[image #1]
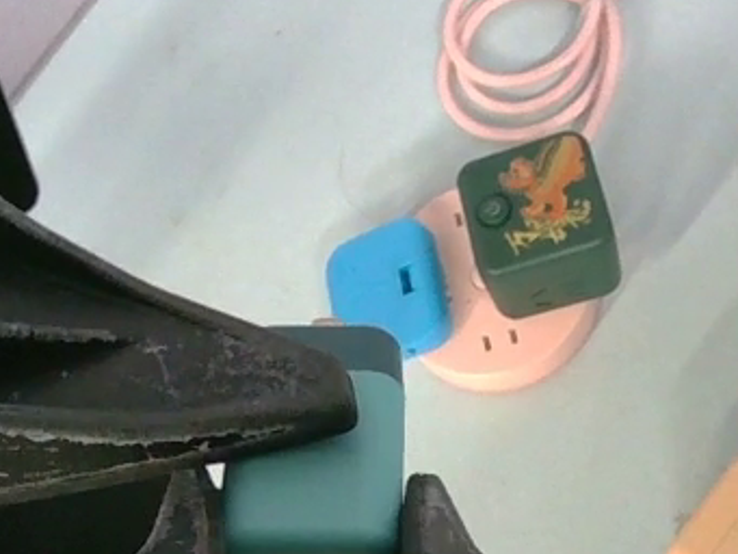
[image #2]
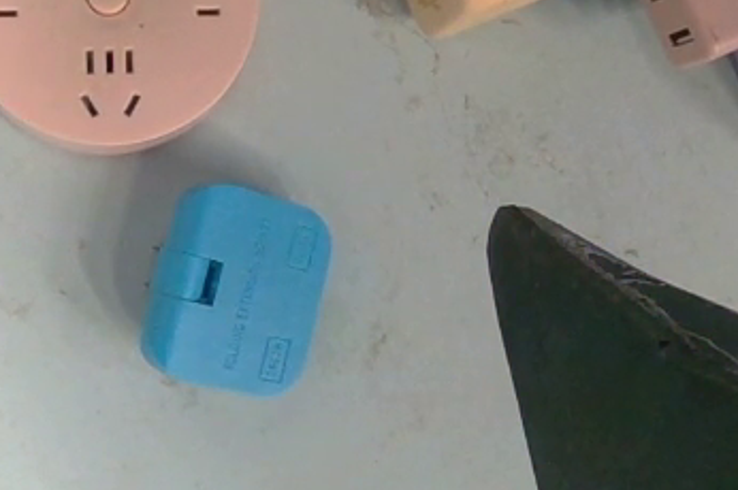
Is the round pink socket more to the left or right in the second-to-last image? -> Right
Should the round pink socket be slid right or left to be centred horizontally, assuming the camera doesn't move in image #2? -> Right
